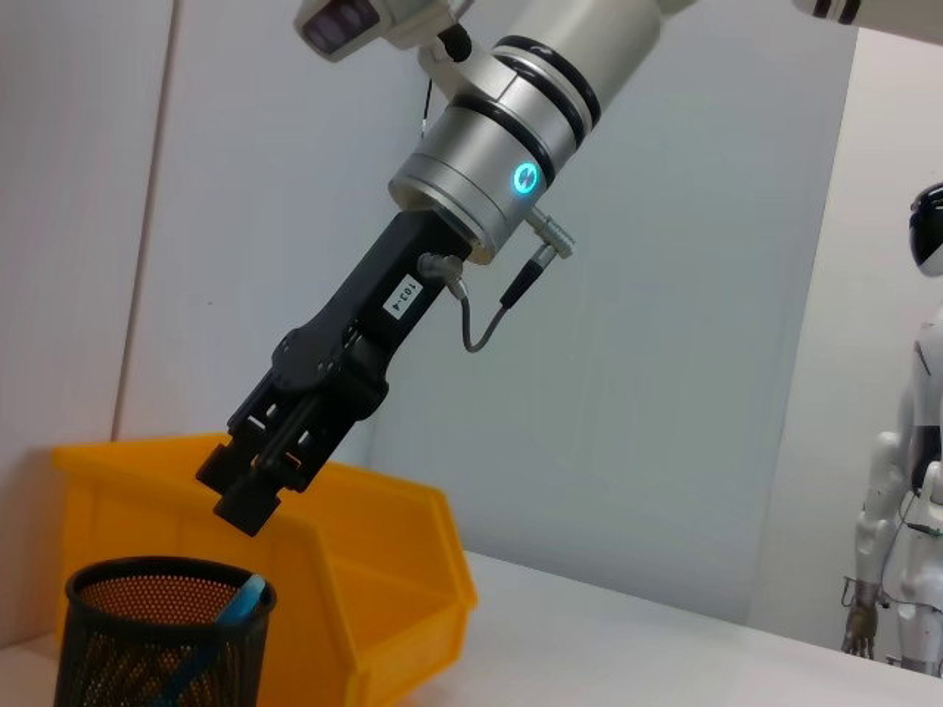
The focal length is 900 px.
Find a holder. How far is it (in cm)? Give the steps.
Location: (162, 634)
Edge pixels: (64, 631), (267, 631)
Span in pixels = 267 - 64 = 203 px
True span ≈ 7.5 cm
Distance = focal length * true span / span in pixels = 900 * 7.5 / 203 = 33.3 cm
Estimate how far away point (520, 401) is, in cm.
88.4
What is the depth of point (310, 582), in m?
0.434
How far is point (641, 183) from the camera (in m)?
0.849
